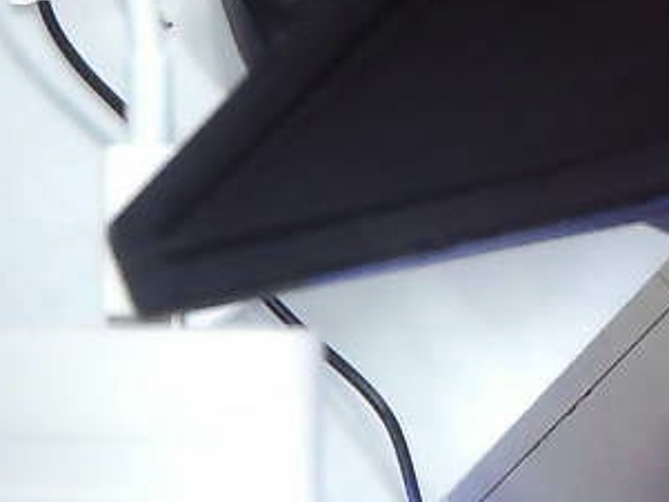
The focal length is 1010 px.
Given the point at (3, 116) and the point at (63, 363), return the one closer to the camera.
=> point at (63, 363)
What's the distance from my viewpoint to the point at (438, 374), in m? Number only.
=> 0.512
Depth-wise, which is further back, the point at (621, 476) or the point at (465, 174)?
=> point at (621, 476)
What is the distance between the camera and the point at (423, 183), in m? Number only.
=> 0.090
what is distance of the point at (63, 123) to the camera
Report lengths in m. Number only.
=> 0.481
